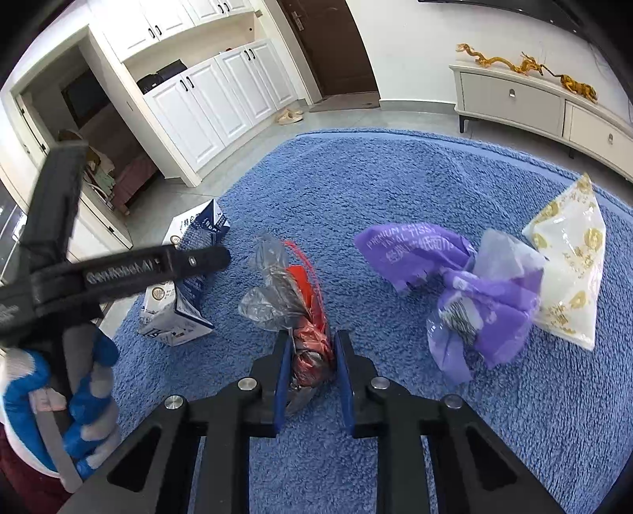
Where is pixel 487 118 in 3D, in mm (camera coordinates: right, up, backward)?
(912, 824, -819)

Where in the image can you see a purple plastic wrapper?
(463, 285)

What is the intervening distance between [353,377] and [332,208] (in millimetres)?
139

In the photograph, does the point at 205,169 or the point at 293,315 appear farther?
the point at 205,169

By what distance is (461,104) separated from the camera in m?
0.858

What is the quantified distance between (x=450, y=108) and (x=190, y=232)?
173.8 centimetres

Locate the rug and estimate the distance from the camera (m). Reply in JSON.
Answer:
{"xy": [395, 189], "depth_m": 0.176}

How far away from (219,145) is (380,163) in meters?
2.067

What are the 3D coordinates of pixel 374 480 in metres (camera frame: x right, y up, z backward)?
(0.028, -0.093, -0.079)

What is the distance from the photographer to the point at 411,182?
0.573 feet

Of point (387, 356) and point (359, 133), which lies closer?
point (387, 356)

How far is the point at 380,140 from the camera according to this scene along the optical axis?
0.737ft

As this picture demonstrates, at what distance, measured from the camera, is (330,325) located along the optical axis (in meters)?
0.134

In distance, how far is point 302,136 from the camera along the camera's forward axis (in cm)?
29.6

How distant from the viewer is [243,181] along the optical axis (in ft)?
0.901

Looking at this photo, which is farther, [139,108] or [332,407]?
[139,108]

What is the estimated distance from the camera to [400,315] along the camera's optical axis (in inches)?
4.82

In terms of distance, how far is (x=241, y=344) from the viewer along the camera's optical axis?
0.143m

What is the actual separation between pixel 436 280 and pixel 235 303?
0.428ft
